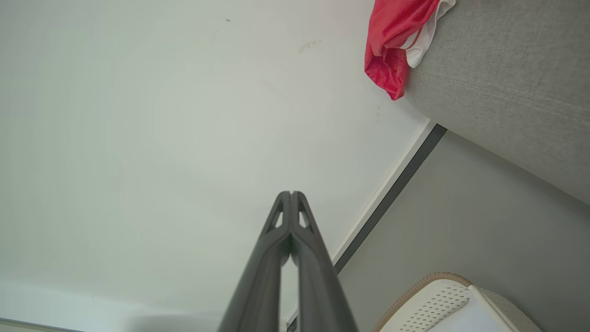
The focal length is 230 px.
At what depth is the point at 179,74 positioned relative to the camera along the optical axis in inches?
18.41

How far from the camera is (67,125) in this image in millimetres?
491

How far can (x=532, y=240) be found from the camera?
14.39 inches

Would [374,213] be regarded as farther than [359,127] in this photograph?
Yes

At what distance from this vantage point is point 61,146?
514 millimetres

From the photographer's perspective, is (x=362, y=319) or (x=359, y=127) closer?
(x=359, y=127)

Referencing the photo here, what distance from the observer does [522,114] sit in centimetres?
17.1

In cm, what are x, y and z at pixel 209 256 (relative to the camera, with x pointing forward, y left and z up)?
(75.7, 28.7, -24.4)

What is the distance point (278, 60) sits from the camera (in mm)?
475

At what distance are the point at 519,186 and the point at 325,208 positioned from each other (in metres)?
0.453

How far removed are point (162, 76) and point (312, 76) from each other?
322 millimetres

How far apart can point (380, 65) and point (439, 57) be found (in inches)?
4.57

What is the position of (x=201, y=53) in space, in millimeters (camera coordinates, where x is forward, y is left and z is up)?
(452, 190, 268)

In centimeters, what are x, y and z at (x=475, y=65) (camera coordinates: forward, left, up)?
(20.1, -17.2, 11.2)

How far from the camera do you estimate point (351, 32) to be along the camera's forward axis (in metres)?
0.460

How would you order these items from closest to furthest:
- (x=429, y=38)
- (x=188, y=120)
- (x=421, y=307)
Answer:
(x=429, y=38), (x=421, y=307), (x=188, y=120)

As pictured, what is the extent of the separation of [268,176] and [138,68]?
14.77 inches

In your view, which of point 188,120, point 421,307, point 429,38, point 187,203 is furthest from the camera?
point 187,203

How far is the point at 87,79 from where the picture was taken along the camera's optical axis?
17.72 inches

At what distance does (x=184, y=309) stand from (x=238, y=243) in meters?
0.444

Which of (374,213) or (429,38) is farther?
(374,213)

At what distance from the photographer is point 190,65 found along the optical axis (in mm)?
461

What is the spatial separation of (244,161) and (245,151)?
0.096 ft
